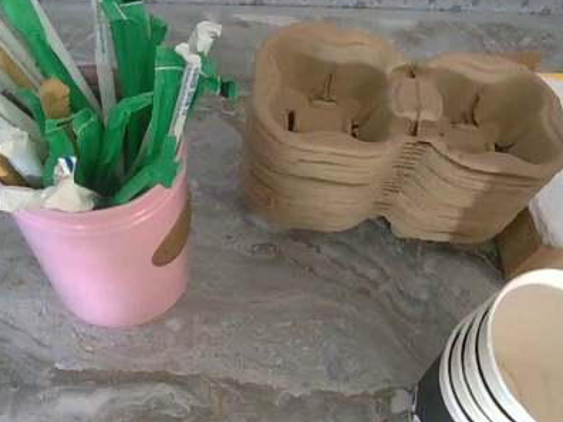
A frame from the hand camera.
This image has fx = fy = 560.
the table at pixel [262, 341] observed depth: 412 mm
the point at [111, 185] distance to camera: 298 mm
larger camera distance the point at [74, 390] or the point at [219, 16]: The point at [219, 16]
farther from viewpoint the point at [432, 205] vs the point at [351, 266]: The point at [351, 266]
